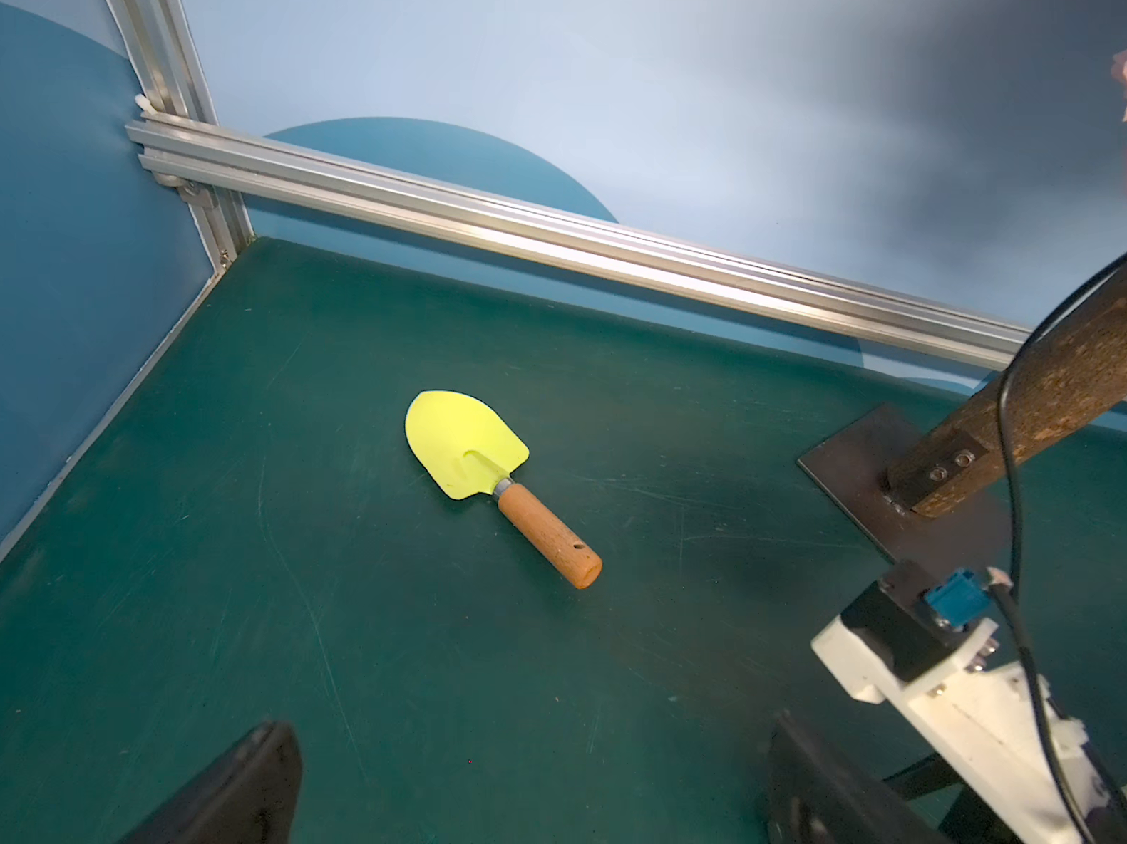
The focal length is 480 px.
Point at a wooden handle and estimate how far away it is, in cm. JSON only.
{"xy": [533, 518], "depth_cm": 30.6}
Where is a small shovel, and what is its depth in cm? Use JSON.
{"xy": [466, 447], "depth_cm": 35.0}
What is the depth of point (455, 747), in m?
0.253
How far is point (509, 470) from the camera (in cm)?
34.3
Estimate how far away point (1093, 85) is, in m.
0.315
